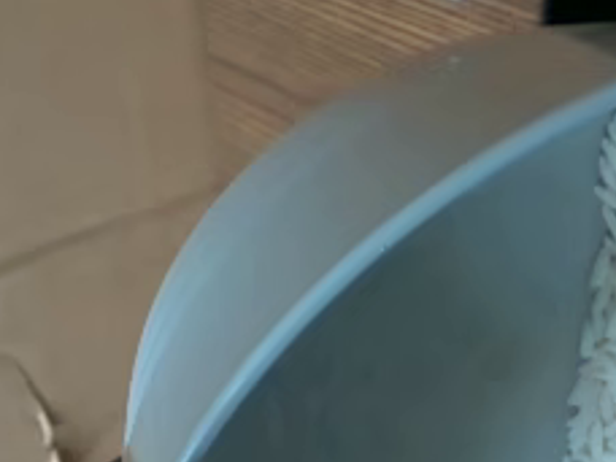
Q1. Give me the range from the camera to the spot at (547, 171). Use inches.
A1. The camera sees the spot at (547, 171) at a depth of 5 in.

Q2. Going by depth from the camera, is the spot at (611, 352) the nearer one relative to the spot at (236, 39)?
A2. yes

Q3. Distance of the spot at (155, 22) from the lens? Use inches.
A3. In this image, the depth of the spot at (155, 22) is roughly 14 in.

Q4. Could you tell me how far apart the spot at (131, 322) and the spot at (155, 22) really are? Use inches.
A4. The Euclidean distance from the spot at (131, 322) to the spot at (155, 22) measures 6 in.

